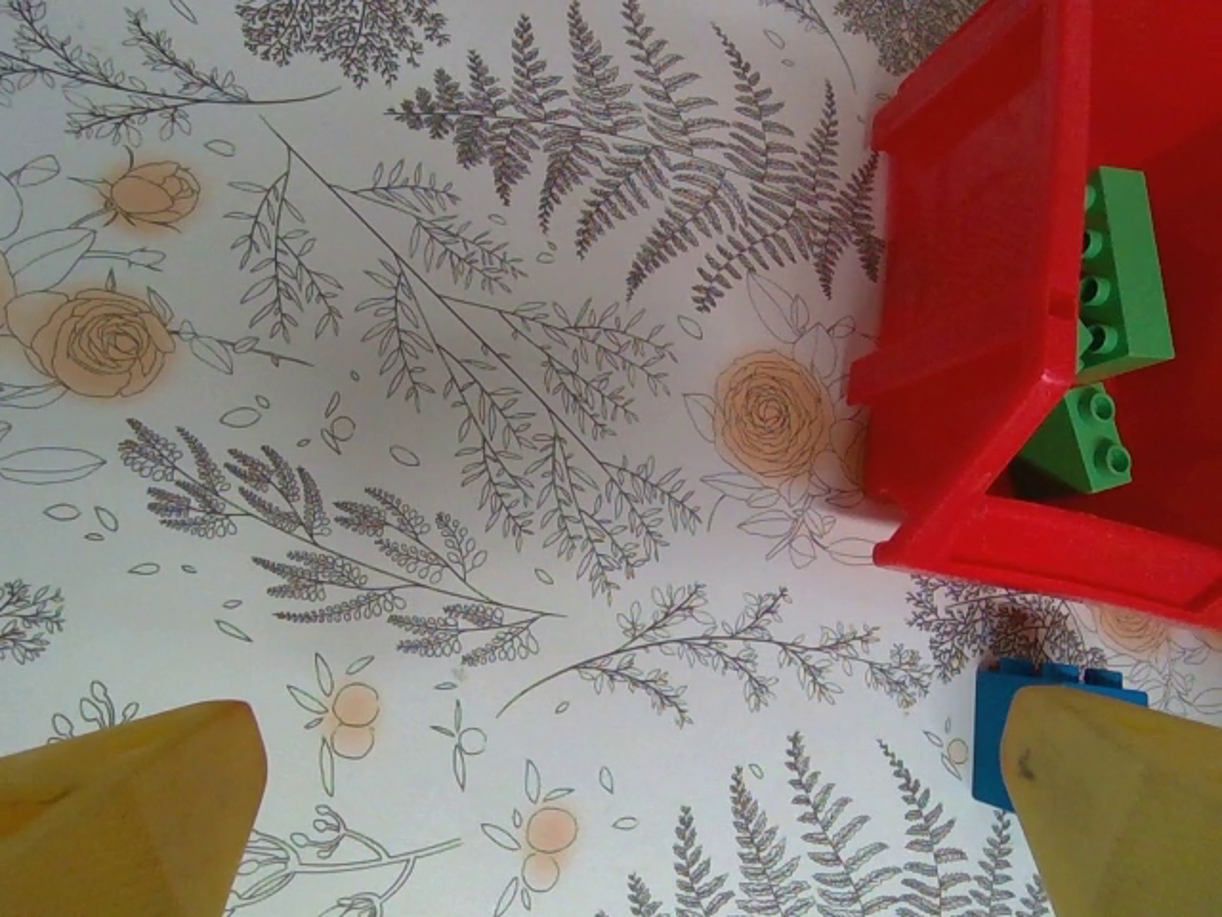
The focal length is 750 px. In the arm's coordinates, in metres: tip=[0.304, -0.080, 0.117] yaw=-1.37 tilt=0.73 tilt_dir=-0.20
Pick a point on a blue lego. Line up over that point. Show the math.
Blue lego: at (999, 682)
Going straight down, the gripper lands at: (497, 675)
Gap right in the picture ~ 0.151 m
Gap up in the picture ~ -0.006 m
Picture right, in the arm's axes = (cos(yaw), sin(yaw)) = (cos(-1.37), sin(-1.37)) = (0.199, -0.980)
Picture up, in the arm's axes = (-sin(yaw), cos(yaw)) = (0.980, 0.199)
Move = gap right * picture right + gap up * picture up = 0.151 * (0.199, -0.980) + (-0.006) * (0.980, 0.199) = (0.024, -0.149) m
Goal = tip + move = (0.304, -0.080) + (0.024, -0.149) = (0.328, -0.229) m
Length of the move = sqrt(0.024**2 + (-0.149)**2) = 0.151 m
Lined up already (within 0.02 m)? 0.151 >= 0.02, so no
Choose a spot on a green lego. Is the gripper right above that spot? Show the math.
Green lego: at (1121, 277)
Going straight down, the gripper lands at: (497, 675)
Gap right in the picture ~ 0.186 m
Gap up in the picture ~ 0.116 m
Picture right, in the arm's axes = (cos(yaw), sin(yaw)) = (cos(-1.37), sin(-1.37)) = (0.199, -0.980)
Picture up, in the arm's axes = (-sin(yaw), cos(yaw)) = (0.980, 0.199)
Move = gap right * picture right + gap up * picture up = 0.186 * (0.199, -0.980) + 0.116 * (0.980, 0.199) = (0.151, -0.159) m
Goal = tip + move = (0.304, -0.080) + (0.151, -0.159) = (0.455, -0.239) m
Length of the move = sqrt(0.151**2 + (-0.159)**2) = 0.219 m
Lined up (within 0.02 m)? 0.219 >= 0.02, so no
